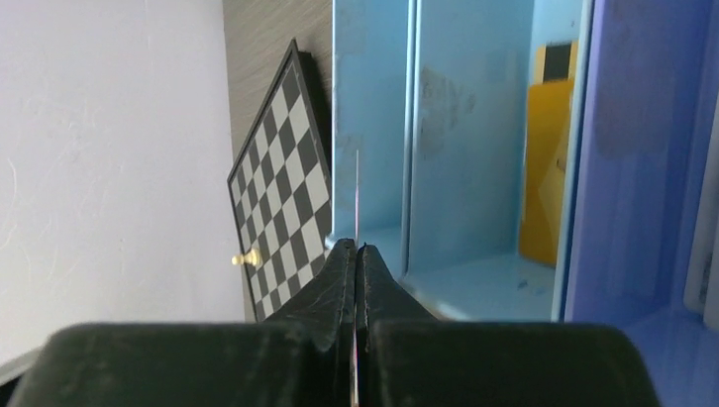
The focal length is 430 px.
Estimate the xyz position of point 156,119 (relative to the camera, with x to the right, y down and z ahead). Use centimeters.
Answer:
(-33.3, -13.8, 70.4)

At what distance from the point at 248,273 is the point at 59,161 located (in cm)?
33.7

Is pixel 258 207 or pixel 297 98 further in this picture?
pixel 258 207

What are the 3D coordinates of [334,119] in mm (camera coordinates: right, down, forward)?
(-14, -47, 242)

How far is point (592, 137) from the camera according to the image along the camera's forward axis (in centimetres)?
11.7

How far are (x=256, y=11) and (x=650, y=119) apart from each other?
1.683 ft

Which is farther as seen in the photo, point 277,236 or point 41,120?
point 41,120

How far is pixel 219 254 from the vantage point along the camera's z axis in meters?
0.774

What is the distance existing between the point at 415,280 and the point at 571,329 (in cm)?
15.6

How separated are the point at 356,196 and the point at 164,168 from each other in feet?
1.859

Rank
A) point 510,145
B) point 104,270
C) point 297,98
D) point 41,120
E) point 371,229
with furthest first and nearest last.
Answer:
1. point 104,270
2. point 41,120
3. point 297,98
4. point 371,229
5. point 510,145

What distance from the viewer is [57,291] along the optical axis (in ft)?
2.148

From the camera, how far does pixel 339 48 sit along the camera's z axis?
0.769 ft

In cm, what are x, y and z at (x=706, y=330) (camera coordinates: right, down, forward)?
(12.2, 4.5, 14.7)

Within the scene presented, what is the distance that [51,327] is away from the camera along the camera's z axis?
654mm

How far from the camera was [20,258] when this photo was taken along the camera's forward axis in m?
0.627

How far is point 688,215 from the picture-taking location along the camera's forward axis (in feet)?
0.501

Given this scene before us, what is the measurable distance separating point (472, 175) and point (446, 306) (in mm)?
65

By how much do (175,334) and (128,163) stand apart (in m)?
0.750

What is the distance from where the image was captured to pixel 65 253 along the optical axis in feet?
2.152

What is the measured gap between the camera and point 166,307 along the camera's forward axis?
0.737 metres

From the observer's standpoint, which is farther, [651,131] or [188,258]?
[188,258]

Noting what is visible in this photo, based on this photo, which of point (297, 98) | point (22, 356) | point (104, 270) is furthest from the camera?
point (104, 270)
